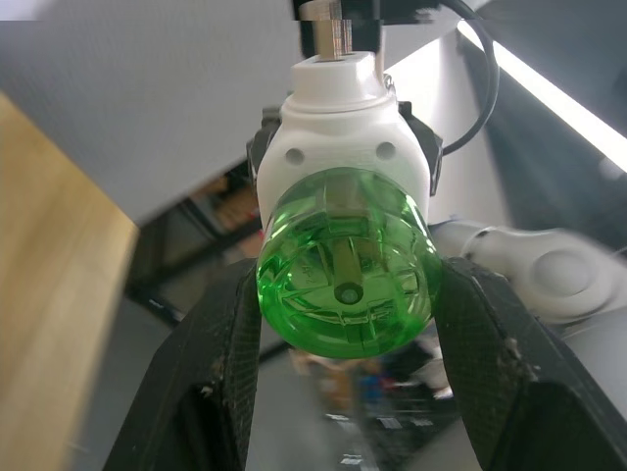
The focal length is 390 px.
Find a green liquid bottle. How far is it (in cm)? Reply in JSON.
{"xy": [349, 270], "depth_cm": 8.9}
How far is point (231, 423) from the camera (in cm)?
6.3
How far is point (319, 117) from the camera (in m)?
0.10
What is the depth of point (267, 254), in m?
0.08
